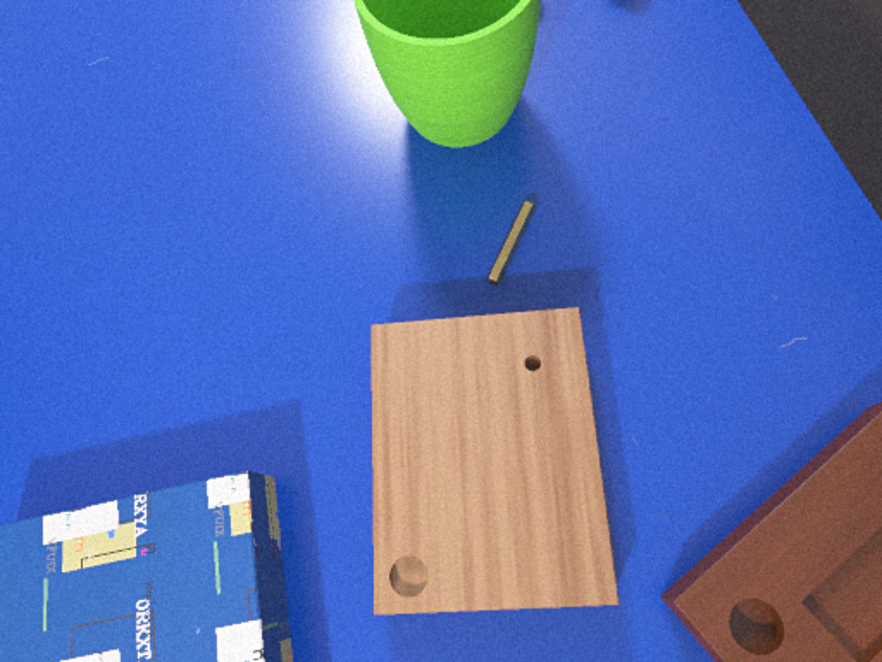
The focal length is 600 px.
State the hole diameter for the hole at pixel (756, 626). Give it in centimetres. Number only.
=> 2
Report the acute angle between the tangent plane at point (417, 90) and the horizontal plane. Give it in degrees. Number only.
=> 86
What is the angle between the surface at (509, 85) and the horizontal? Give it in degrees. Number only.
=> 83
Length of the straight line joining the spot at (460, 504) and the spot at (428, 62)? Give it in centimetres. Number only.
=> 19
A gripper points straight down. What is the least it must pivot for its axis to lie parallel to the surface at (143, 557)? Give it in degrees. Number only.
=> 90
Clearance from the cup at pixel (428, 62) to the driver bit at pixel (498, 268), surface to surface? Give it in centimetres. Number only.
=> 4
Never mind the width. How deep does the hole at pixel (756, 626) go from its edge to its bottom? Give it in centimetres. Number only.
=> 1
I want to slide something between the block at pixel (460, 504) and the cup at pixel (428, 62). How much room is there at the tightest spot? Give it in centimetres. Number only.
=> 10
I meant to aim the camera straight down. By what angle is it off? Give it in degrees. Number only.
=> 20
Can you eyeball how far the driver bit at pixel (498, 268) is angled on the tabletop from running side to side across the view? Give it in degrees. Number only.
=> 65
